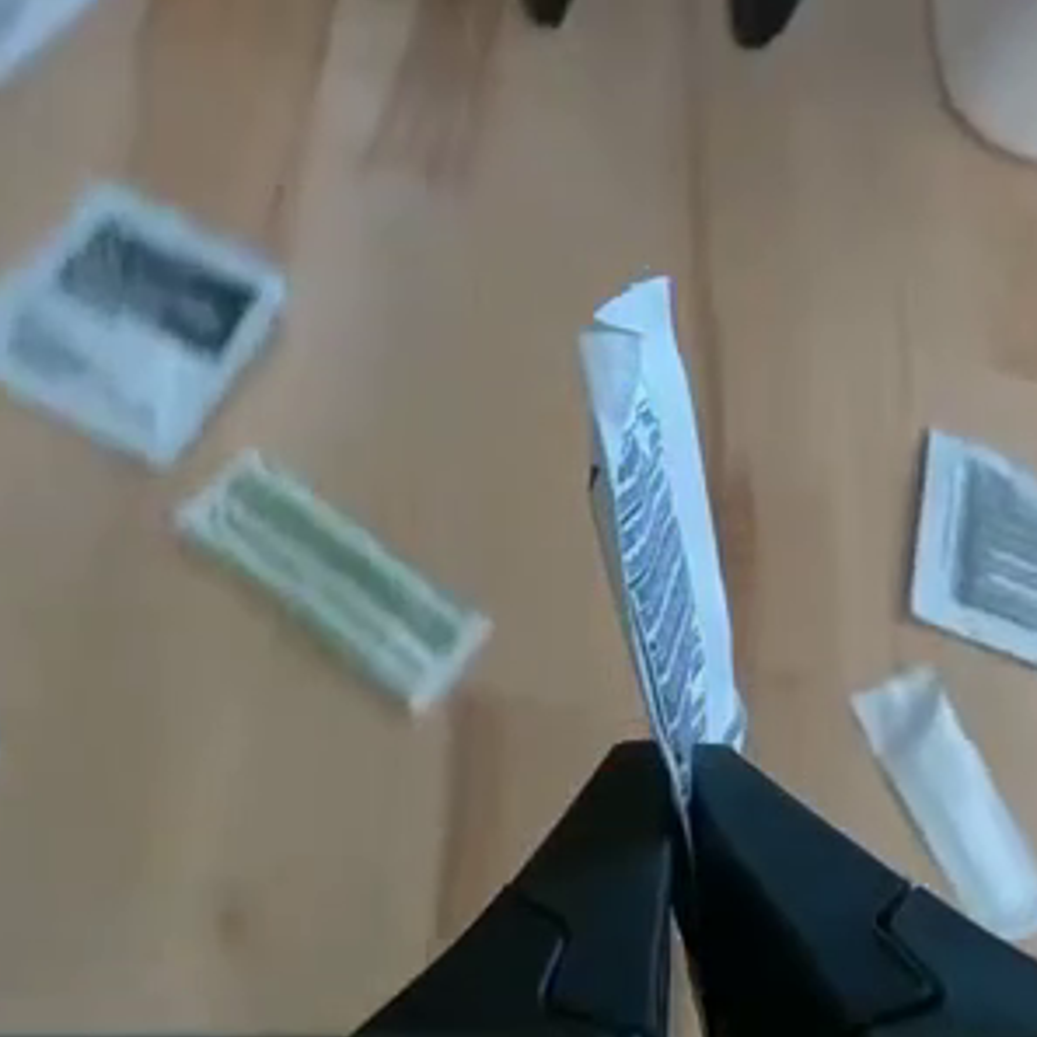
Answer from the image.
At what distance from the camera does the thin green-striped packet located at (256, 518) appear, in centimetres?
22.2 centimetres.
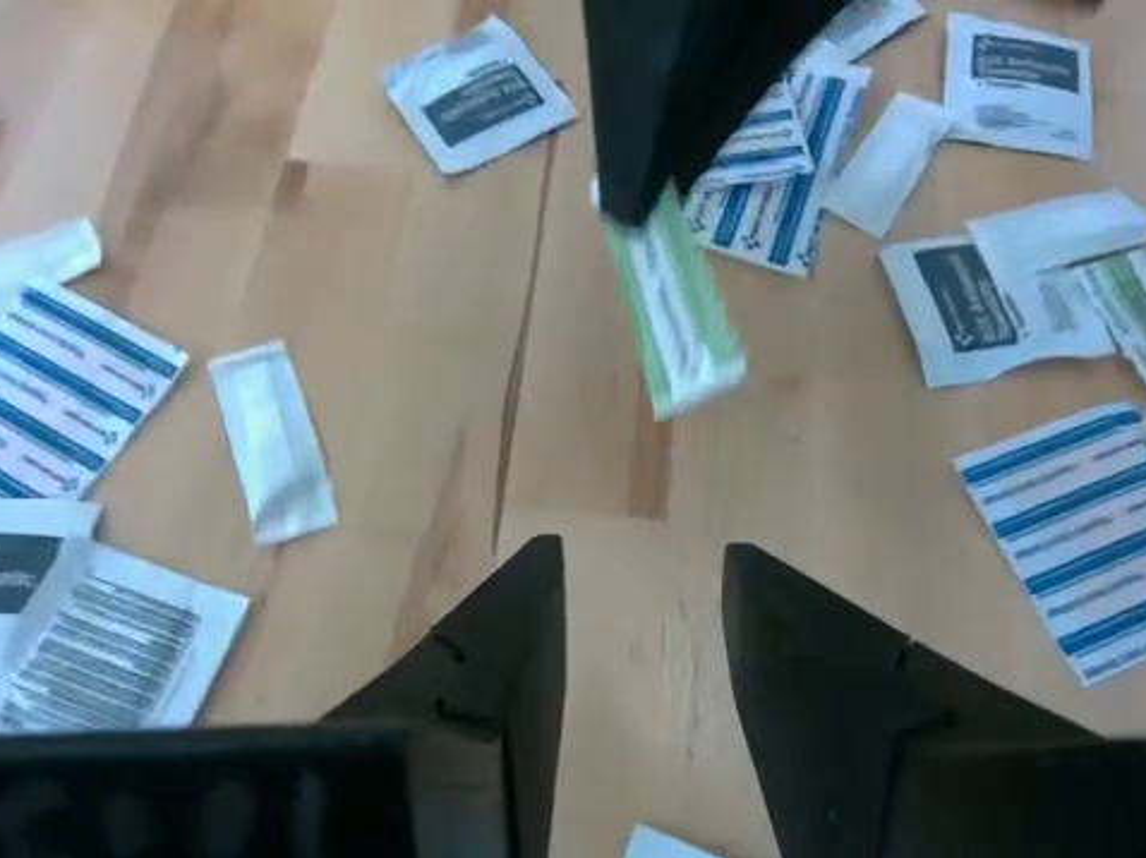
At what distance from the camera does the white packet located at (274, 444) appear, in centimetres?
21.1 centimetres.
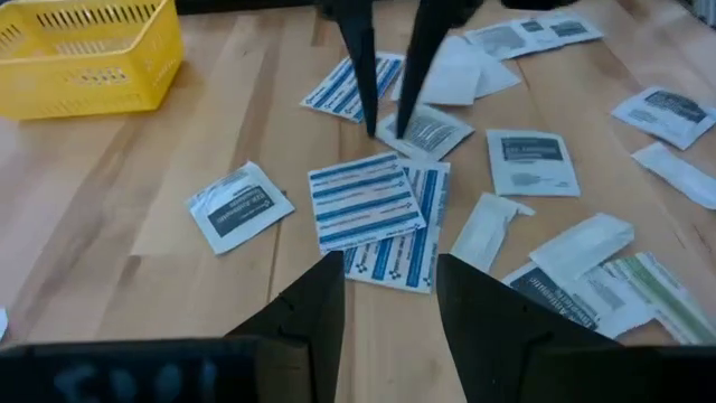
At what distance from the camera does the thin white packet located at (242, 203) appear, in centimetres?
22.3 centimetres.
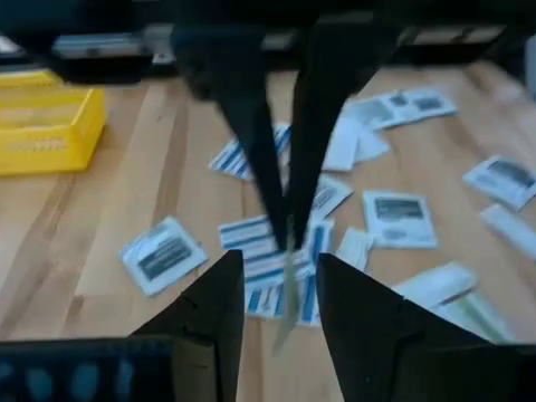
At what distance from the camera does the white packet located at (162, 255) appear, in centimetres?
27.1 centimetres.
